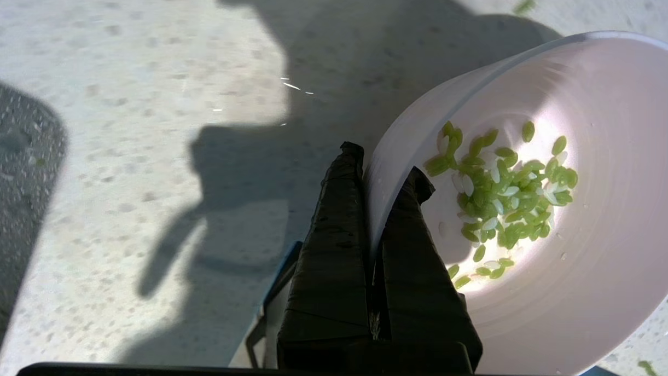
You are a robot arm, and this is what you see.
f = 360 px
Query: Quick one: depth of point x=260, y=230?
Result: The camera sees point x=260, y=230 at a depth of 16.3 cm.
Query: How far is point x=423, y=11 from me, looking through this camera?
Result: In this image, the depth of point x=423, y=11 is roughly 14.7 cm.
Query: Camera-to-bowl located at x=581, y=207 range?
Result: The distance from the camera to the bowl located at x=581, y=207 is 16.3 cm.
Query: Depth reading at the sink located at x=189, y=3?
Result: I don't see a sink.
